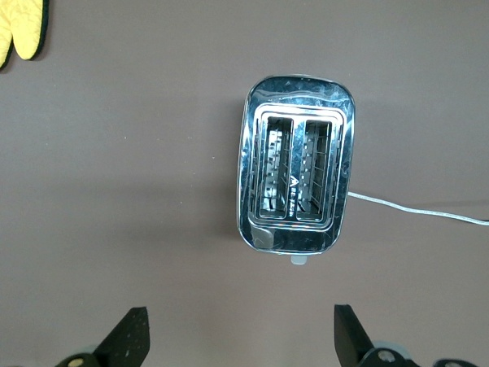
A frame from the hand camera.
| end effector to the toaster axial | 27.9 cm |
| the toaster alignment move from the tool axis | 6.2 cm to the right and 7.4 cm up |
